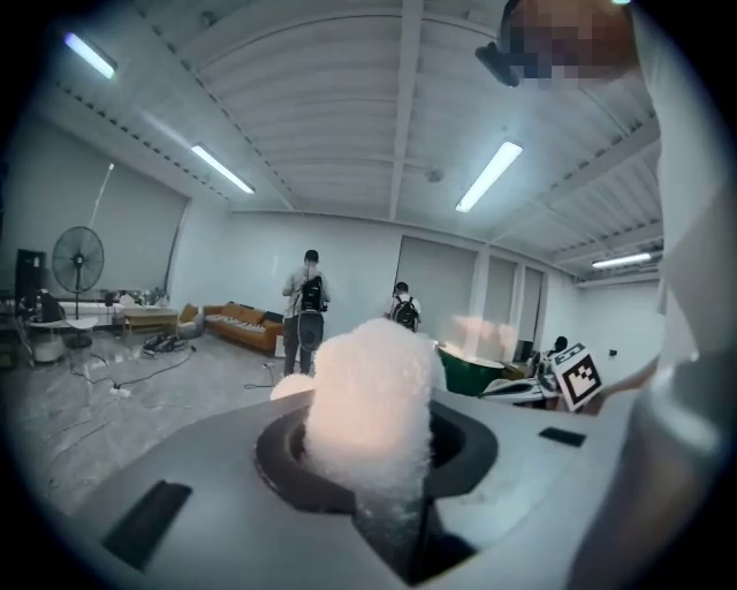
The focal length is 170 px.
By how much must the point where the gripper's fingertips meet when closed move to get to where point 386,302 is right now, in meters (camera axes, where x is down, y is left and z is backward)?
(0.031, -0.250, -3.118)

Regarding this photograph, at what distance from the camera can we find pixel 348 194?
2.754 m

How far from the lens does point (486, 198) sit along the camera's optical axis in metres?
2.045

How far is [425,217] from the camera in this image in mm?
3025

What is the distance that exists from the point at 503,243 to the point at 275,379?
4580 mm

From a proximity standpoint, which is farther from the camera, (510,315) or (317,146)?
(510,315)

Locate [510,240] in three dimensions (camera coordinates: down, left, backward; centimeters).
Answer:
(-117.4, -280.1, -289.1)

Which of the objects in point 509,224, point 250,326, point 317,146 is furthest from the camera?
point 250,326

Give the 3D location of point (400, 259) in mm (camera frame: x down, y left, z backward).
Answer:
(-741, -536, -3303)

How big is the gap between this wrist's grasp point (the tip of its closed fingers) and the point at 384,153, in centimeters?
238.6

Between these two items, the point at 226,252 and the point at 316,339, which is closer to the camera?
the point at 316,339

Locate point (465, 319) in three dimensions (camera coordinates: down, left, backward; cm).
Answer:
(43.7, -186.5, -322.7)

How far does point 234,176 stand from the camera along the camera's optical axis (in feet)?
5.700

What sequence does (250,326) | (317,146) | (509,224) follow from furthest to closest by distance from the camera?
(250,326) > (509,224) > (317,146)

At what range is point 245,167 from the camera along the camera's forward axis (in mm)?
2095

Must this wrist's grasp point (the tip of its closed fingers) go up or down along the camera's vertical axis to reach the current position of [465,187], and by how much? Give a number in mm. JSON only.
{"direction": "up", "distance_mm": 1549}

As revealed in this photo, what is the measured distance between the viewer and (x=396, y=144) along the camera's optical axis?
1.380m

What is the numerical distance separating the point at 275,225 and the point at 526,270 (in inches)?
224.41

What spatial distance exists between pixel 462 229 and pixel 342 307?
273.5 centimetres

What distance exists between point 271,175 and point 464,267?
3859 mm

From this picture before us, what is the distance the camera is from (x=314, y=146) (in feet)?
5.593

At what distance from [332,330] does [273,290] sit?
150.0 cm

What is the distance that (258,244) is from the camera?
11.055 feet

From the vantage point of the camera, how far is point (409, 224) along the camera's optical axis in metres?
3.041

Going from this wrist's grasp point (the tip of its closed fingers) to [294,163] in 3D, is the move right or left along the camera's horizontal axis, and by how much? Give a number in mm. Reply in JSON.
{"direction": "left", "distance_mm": 1142}

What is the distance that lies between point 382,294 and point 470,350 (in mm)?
2094

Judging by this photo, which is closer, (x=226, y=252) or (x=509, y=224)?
(x=509, y=224)
